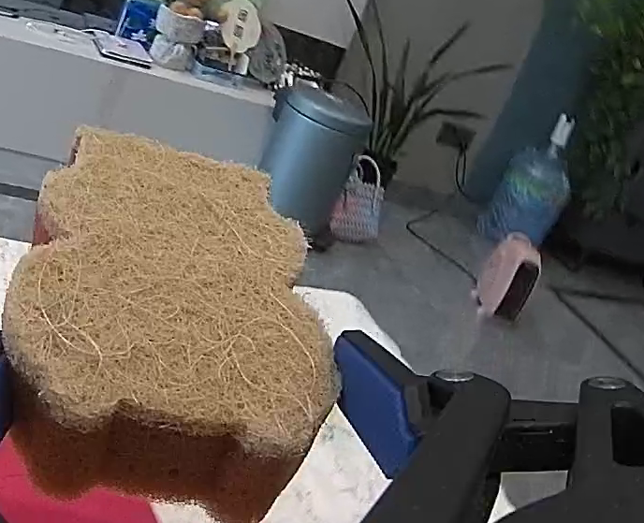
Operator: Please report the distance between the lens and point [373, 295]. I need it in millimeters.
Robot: Somewhere near 1756 mm.
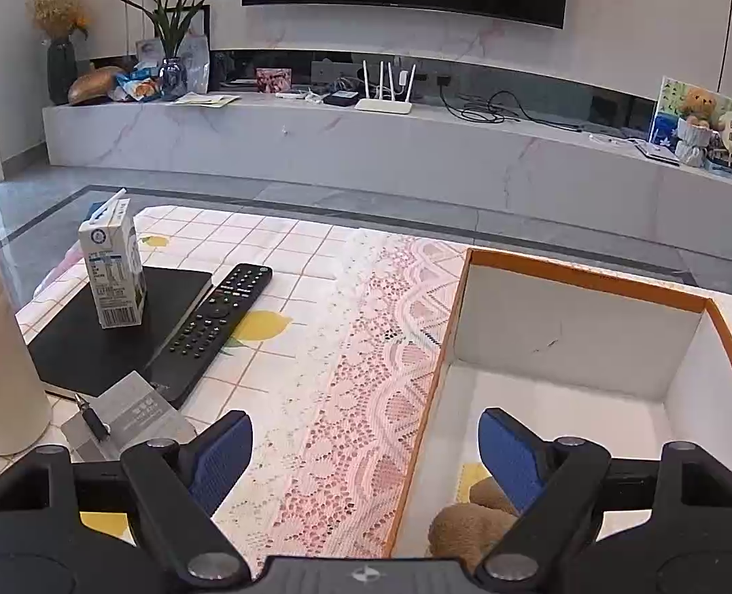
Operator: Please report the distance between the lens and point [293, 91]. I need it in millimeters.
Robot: Somewhere near 1788 mm.
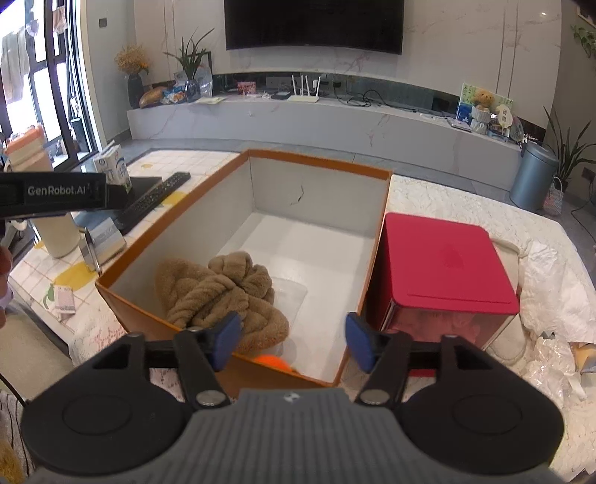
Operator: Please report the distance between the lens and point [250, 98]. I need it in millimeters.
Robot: Somewhere near 1623 mm.
